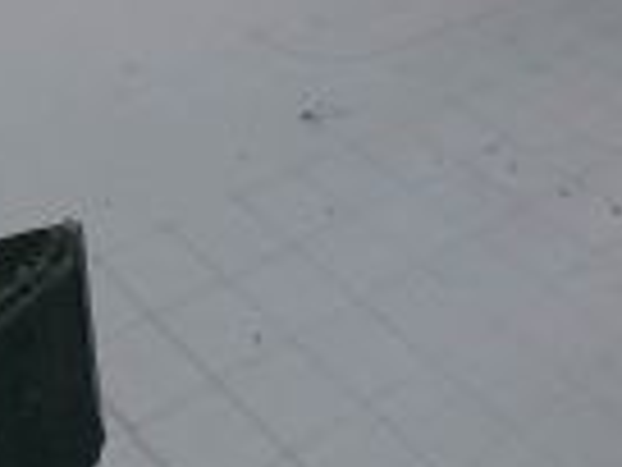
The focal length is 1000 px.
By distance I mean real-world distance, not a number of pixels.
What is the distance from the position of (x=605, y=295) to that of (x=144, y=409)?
0.108 meters

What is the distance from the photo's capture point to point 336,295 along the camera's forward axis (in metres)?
0.225

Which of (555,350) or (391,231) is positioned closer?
(555,350)

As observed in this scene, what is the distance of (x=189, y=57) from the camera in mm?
306

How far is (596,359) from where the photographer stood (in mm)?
213

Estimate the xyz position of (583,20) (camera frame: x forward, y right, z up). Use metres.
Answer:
(0.340, 0.095, 0.074)

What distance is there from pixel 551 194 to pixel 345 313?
0.240 ft

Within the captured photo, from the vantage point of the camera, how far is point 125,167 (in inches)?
10.24

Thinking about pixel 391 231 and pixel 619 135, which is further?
pixel 619 135

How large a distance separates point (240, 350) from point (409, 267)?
0.047 m

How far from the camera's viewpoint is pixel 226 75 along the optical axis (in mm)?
298

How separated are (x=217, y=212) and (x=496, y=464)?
9.6 centimetres

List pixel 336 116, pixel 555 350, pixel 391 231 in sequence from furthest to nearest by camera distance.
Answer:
pixel 336 116 > pixel 391 231 > pixel 555 350

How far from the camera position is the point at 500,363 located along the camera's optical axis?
211 mm

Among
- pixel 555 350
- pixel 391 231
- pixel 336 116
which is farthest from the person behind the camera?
pixel 336 116

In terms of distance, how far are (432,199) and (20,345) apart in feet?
0.597

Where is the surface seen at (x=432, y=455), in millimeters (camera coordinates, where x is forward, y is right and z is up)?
(191, 24, -43)

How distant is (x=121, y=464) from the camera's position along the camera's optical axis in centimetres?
18.8

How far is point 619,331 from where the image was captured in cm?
22.0

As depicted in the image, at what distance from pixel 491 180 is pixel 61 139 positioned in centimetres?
11.4

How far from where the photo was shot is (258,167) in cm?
26.3

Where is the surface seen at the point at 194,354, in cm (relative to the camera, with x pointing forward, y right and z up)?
(21.0, -2.4, -2.5)
